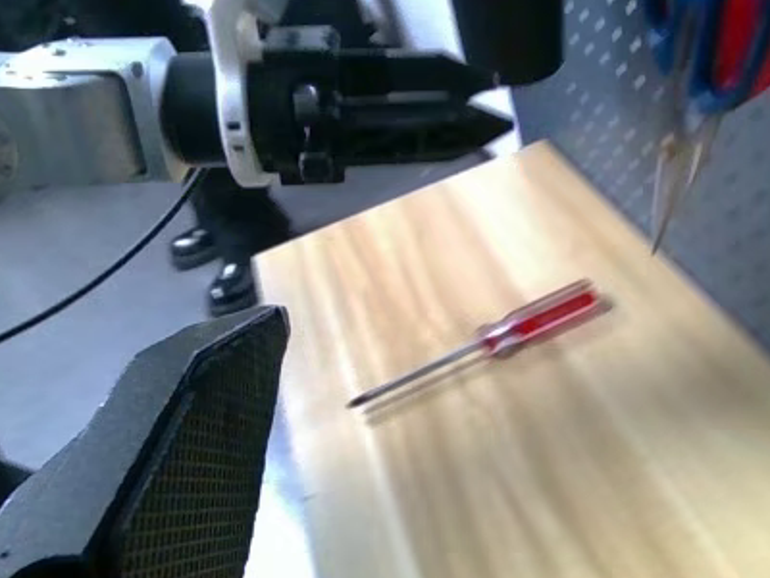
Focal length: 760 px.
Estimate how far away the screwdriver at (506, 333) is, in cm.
50.9
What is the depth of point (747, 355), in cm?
44.7
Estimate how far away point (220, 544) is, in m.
0.08
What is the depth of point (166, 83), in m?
0.33
